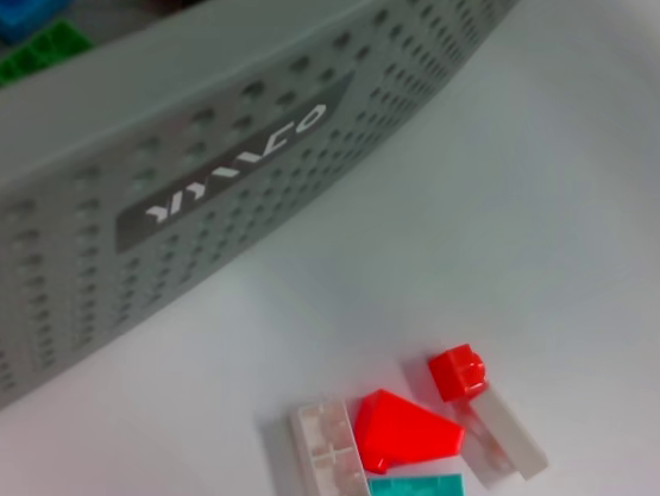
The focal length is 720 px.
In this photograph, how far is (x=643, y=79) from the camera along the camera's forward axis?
0.340 metres

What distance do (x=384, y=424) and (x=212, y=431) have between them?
0.053 m

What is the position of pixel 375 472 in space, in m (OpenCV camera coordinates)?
(0.014, 0.071, 0.230)

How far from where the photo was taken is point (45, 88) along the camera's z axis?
0.078m

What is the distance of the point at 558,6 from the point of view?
340mm

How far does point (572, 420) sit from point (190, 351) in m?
0.139

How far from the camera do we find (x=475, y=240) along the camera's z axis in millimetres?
278

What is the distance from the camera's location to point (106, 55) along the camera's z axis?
82mm

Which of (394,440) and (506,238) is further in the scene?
(506,238)

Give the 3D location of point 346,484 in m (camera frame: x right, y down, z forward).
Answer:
(0.005, 0.071, 0.219)

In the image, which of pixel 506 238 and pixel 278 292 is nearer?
pixel 278 292

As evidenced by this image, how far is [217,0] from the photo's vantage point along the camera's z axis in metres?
0.090

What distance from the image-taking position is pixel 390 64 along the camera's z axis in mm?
166

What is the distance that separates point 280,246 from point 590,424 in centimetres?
12.9

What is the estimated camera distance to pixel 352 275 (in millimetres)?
257

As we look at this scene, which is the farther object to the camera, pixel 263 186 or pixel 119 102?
pixel 263 186

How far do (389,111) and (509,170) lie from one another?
0.100 metres

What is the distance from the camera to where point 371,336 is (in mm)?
251

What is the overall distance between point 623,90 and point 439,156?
107 millimetres

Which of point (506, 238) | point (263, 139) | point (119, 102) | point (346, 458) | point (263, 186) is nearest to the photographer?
point (119, 102)

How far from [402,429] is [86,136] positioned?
17.2 centimetres

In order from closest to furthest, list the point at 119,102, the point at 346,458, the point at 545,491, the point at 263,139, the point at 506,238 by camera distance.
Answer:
the point at 119,102
the point at 263,139
the point at 346,458
the point at 545,491
the point at 506,238

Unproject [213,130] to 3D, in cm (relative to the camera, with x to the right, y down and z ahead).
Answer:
(-1.9, -1.9, 11.9)
